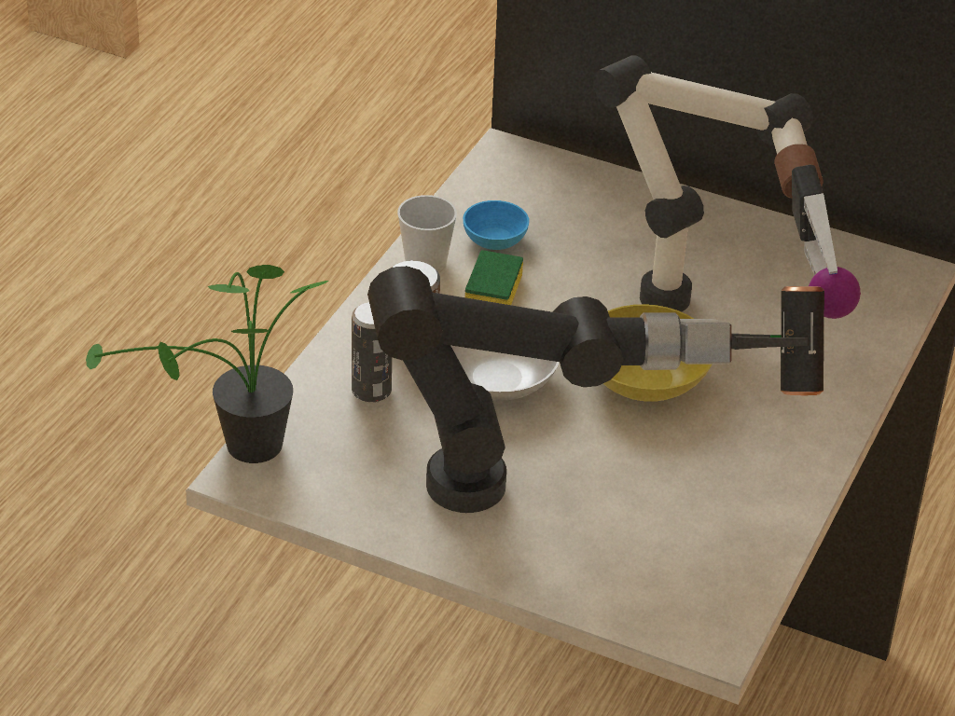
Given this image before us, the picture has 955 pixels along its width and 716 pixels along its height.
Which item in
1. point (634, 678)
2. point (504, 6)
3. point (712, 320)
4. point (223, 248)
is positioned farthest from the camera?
point (223, 248)

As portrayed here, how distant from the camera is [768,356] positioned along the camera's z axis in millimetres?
3229

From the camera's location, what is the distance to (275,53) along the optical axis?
17.532 ft

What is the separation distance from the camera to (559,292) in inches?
130.77

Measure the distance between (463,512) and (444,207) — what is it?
551mm

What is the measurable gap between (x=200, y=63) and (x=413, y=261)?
224.7cm

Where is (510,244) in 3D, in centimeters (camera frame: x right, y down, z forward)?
(4.7, -16.1, 336.6)

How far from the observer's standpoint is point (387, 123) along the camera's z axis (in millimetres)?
5144

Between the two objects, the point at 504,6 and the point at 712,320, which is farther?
the point at 504,6

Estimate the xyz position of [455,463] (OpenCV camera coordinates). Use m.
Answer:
(-0.027, 0.131, 2.918)

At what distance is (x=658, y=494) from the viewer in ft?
9.868

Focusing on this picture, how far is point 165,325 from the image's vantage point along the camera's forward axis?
15.035 ft

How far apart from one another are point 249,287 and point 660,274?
5.204ft

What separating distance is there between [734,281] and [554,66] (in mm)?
455

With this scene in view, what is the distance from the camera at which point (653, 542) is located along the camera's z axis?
2941 mm

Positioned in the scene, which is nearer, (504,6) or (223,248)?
(504,6)

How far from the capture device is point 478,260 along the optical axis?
331.8cm
